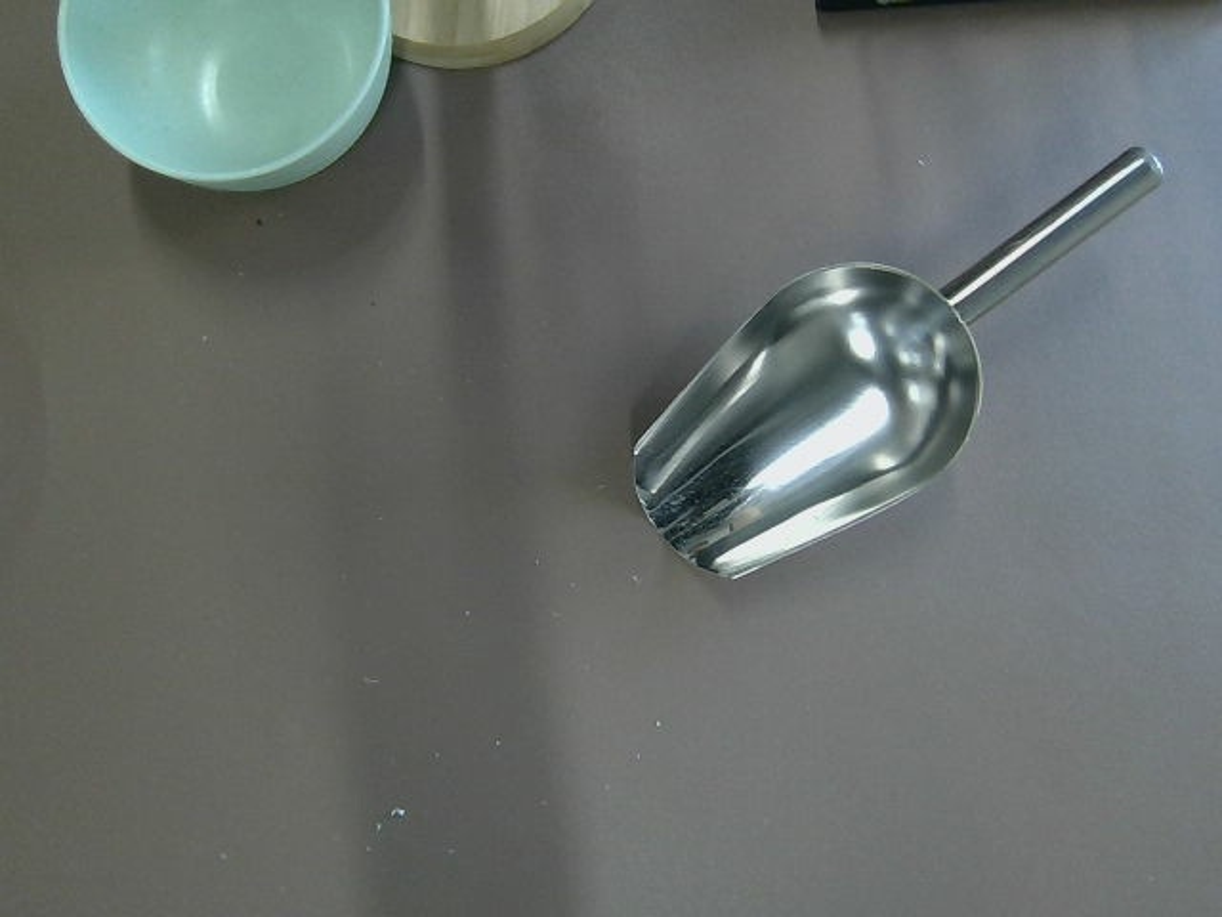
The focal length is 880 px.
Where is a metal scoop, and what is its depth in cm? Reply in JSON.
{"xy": [842, 396], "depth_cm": 36.6}
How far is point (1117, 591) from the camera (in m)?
0.381
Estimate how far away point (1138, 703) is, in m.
0.377
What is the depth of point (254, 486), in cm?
39.5
